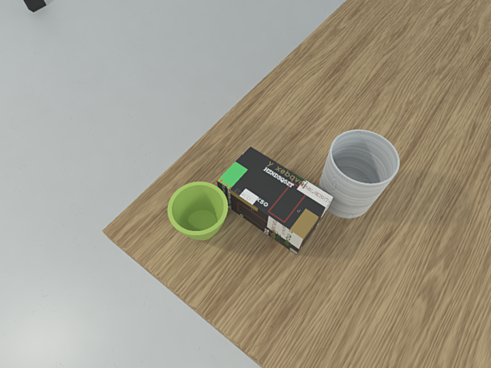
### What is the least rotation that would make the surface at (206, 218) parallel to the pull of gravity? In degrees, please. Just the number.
90

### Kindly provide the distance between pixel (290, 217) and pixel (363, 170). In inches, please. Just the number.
5

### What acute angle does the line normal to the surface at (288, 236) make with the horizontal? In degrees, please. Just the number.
0

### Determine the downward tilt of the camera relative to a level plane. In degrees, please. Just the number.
59

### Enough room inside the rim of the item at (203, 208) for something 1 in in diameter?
yes

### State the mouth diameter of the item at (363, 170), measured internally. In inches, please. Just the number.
3

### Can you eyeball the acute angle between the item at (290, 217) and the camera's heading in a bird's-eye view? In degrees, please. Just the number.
53

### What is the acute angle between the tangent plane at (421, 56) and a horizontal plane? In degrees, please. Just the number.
0

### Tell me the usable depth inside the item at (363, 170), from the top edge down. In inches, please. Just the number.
3

